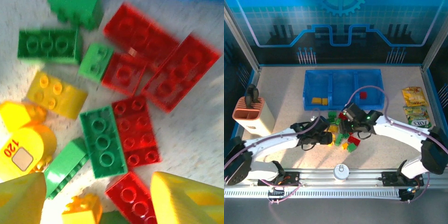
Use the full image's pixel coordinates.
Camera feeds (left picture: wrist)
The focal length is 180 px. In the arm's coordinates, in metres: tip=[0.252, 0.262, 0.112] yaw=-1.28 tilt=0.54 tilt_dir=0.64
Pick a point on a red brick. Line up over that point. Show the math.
Red brick: at (132, 196)
Spot straight below the gripper: (114, 155)
Offset right in the picture ~ 0.016 m
Offset up in the picture ~ -0.037 m
Picture right, in the arm's axes = (cos(yaw), sin(yaw)) = (cos(-1.28), sin(-1.28)) = (0.287, -0.958)
Picture up, in the arm's axes = (-sin(yaw), cos(yaw)) = (0.958, 0.287)
Move = offset right * picture right + offset up * picture up = 0.016 * (0.287, -0.958) + (-0.037) * (0.958, 0.287) = (-0.031, -0.026) m
Target = tip + move = (0.252, 0.262) + (-0.031, -0.026) = (0.221, 0.236) m
Distance to move = sqrt((-0.031)**2 + (-0.026)**2) = 0.040 m
Lined up already (within 0.02 m)? 0.040 >= 0.02, so no
